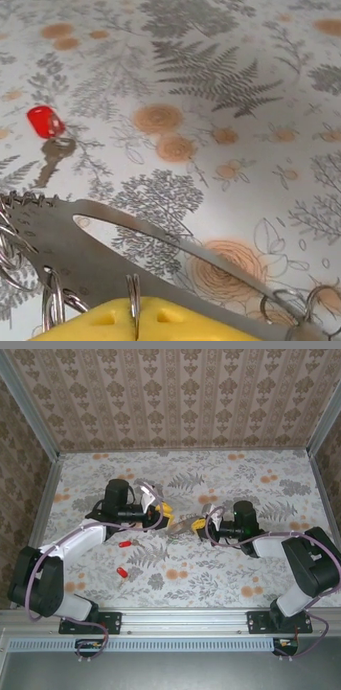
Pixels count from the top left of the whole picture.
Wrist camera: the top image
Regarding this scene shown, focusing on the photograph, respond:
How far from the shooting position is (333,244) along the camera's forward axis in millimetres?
242

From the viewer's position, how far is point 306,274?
227 millimetres

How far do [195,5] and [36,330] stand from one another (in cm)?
42.3

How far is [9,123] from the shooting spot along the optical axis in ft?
1.094

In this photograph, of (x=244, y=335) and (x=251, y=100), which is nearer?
(x=244, y=335)

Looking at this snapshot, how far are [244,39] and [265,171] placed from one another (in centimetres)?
19.9

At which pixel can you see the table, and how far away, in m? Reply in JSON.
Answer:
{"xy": [262, 70], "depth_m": 0.383}

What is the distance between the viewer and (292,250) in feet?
0.784

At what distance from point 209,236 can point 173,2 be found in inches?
14.32

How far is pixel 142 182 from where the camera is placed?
0.919ft

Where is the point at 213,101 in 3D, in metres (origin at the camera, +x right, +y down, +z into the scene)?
(0.036, -0.058, 0.348)

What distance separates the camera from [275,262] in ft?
0.765

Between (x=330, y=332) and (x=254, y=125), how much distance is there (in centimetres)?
16.6

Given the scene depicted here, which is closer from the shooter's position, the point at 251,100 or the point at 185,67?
the point at 251,100

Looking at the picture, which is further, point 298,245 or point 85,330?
point 298,245

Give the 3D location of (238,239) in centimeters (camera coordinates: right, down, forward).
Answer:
(3.9, 4.0, 24.5)

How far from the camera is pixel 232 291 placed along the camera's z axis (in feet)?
0.724

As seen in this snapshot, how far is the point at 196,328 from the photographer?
0.250 ft
